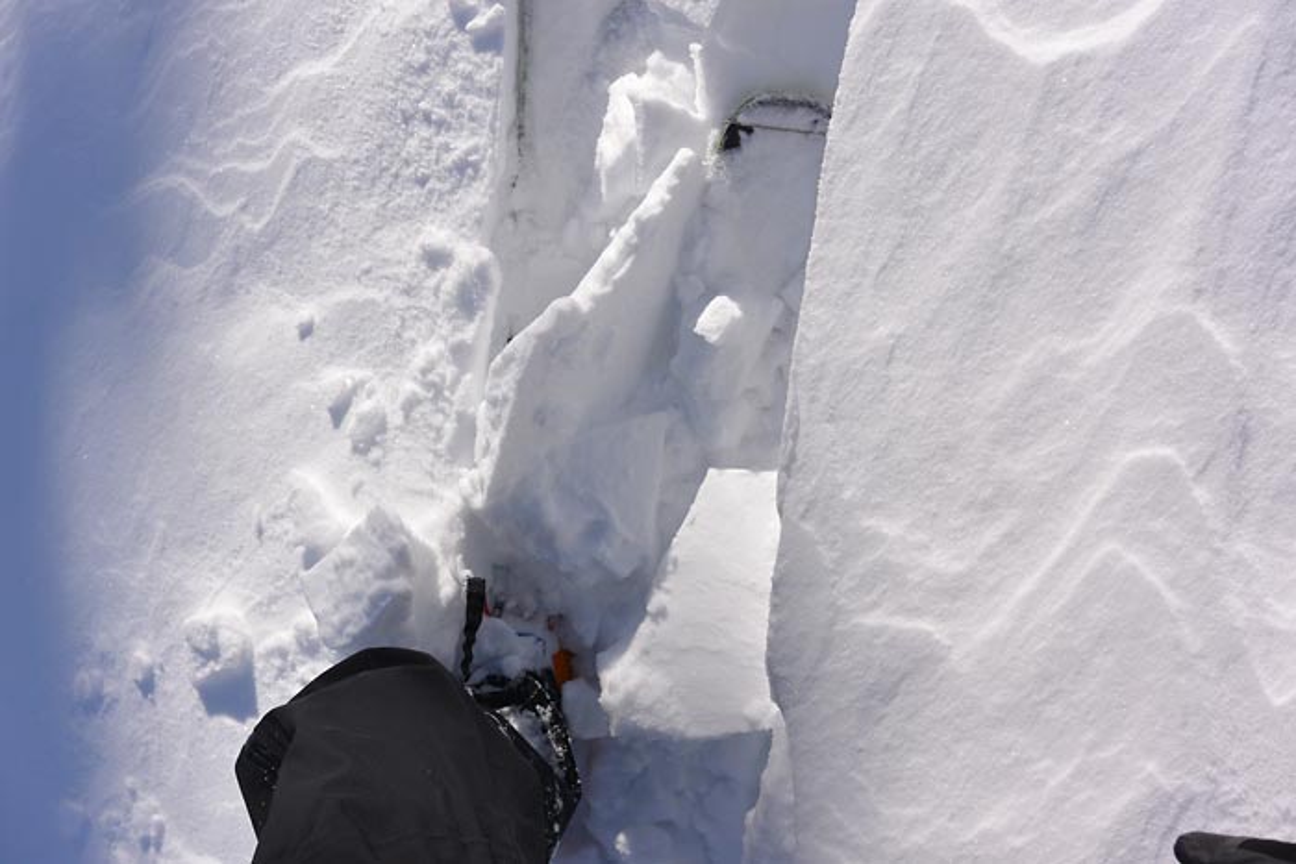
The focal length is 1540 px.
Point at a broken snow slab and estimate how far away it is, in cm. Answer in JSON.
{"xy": [704, 622], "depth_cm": 169.7}
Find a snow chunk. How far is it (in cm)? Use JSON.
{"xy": [587, 398], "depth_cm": 172.5}
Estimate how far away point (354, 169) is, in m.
1.845
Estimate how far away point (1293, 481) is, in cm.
135.1
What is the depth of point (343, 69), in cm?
186.3
